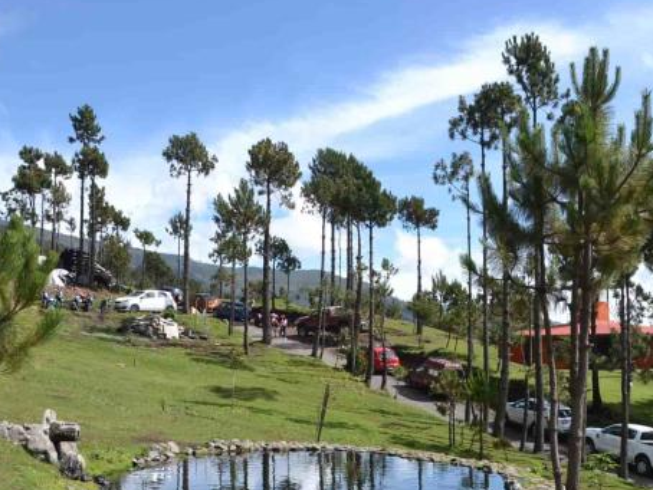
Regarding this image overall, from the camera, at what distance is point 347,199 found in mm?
45695

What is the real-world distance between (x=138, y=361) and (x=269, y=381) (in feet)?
21.4

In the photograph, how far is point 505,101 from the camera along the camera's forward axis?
33161 mm

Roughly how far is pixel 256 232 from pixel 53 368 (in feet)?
69.7

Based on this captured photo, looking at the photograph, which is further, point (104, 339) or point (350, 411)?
point (104, 339)

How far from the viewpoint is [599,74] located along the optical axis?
13.5 metres

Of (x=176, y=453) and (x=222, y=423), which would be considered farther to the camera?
(x=222, y=423)

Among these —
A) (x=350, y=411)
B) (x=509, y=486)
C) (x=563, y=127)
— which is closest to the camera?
(x=563, y=127)

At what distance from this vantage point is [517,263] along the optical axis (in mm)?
14558

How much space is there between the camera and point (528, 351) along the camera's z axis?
38.5 meters

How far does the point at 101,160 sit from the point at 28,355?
2265 inches

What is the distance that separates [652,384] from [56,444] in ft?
141

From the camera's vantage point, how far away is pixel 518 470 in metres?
23.1

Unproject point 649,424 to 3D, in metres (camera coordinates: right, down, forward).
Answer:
(17.04, 9.48, 37.06)

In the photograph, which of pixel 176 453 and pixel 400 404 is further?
pixel 400 404

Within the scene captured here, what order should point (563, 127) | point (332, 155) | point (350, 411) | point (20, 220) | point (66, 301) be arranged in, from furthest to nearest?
point (332, 155), point (66, 301), point (350, 411), point (563, 127), point (20, 220)

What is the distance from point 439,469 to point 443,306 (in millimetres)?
33058

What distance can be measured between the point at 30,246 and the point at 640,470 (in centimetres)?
2872

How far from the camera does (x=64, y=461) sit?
17.6 metres

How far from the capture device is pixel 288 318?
72036 mm

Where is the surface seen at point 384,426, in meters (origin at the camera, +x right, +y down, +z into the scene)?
(2.51, 7.78, 30.58)

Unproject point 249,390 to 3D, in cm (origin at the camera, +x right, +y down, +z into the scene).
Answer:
(-354, 672, 3323)

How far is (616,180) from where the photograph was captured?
1269 centimetres
